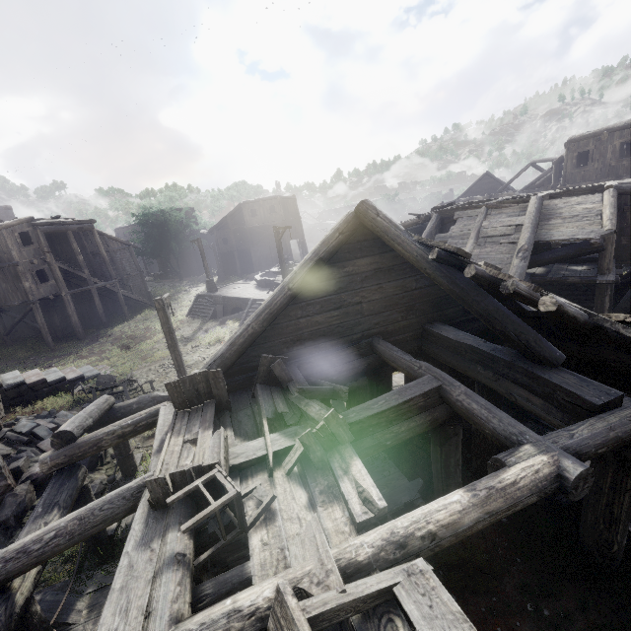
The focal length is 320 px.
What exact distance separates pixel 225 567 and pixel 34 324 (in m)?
27.1

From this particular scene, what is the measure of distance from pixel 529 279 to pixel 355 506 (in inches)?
525

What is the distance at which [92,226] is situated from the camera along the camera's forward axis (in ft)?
91.5

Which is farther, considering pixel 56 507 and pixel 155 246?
pixel 155 246

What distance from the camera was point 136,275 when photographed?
113ft

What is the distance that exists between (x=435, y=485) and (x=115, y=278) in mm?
32120

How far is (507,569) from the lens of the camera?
18.7ft

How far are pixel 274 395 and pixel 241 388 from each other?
1.24 m

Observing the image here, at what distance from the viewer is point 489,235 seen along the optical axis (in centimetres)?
1420

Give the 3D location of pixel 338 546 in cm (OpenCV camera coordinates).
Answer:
(23, 228, 311)

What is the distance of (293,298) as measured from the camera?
6754mm

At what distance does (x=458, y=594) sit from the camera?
5.34 metres

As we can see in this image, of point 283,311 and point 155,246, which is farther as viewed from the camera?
point 155,246

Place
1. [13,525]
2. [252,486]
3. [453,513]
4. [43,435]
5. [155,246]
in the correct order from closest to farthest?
[453,513], [252,486], [13,525], [43,435], [155,246]

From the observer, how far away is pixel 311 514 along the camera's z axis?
372 centimetres

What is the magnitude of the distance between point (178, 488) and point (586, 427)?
17.1ft

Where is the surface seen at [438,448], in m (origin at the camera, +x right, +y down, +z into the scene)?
(2.33, 2.52, 6.00)

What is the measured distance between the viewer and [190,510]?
384cm

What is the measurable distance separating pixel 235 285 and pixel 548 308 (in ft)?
92.4

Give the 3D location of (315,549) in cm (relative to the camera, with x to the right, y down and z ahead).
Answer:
(0, 233, 313)

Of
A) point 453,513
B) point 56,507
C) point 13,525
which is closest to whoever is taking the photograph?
point 453,513

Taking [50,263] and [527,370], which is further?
[50,263]

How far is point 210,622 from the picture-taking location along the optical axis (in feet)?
8.58
